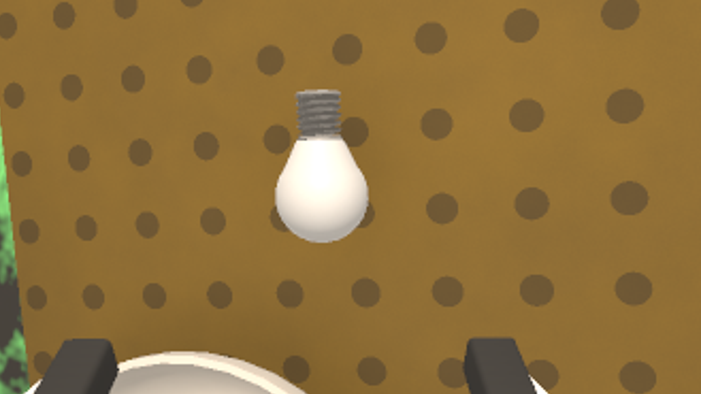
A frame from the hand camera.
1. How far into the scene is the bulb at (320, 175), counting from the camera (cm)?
17.3
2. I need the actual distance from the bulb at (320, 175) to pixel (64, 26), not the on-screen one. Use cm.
14.5
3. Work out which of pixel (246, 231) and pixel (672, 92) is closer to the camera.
pixel (672, 92)
